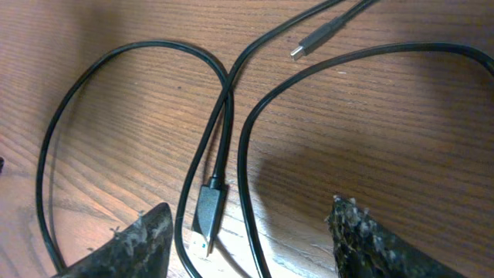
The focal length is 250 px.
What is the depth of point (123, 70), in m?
0.195
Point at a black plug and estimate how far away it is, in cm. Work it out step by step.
Pixel: (211, 199)
Edge pixels: (198, 254), (216, 177)
Size in pixels = sqrt((216 - 198)^2 + (254 - 177)^2) = 79 px
True size: about 4.7 cm
Distance from the camera = focal length * true size / size in pixels = 250 * 4.7 / 79 = 14.9 cm
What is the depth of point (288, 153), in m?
0.138
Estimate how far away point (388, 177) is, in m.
0.119
